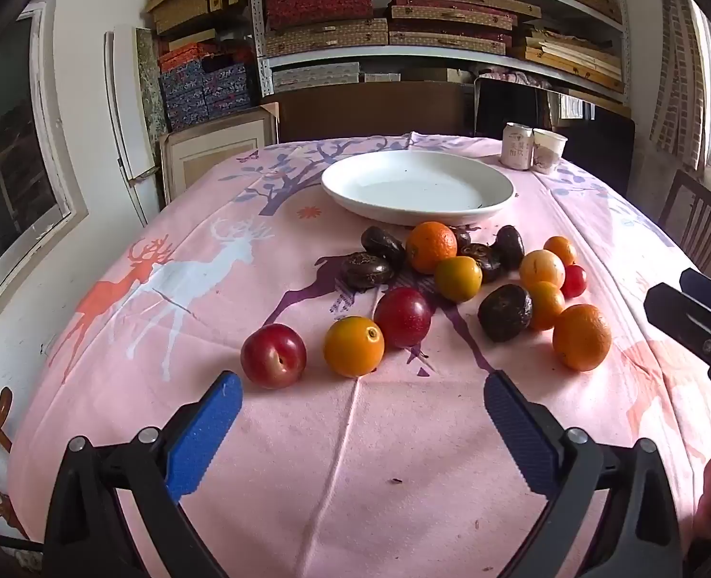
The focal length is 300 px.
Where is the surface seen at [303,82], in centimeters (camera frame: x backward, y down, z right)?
(-106.8, -92.1, -23.7)

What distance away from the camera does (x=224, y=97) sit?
111.9 cm

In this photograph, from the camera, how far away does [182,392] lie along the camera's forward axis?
0.172 m

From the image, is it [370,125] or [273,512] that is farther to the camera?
[370,125]

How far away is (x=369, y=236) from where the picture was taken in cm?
24.8

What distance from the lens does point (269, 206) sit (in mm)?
389

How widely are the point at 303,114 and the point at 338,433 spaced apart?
1301mm

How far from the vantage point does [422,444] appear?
14.0 centimetres

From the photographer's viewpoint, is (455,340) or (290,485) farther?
(455,340)

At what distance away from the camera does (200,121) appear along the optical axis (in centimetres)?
118.2

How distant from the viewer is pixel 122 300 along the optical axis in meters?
0.244

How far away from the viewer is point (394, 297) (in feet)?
0.617

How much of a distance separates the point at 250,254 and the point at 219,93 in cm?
134.7

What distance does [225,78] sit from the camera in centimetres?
105.4

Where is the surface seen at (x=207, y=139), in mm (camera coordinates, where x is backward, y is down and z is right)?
(-1121, -696, -694)

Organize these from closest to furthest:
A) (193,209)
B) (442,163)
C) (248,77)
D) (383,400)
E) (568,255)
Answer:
(383,400)
(568,255)
(193,209)
(442,163)
(248,77)

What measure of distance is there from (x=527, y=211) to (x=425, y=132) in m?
0.971

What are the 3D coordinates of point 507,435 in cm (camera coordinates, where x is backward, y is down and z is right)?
(-8.2, 5.0, 5.1)

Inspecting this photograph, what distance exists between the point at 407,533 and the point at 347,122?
132.3 centimetres

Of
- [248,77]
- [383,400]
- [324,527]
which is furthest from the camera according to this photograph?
[248,77]

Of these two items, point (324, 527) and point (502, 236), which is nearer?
point (324, 527)

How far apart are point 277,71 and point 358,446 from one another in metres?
1.434

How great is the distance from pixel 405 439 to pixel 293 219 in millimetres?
285
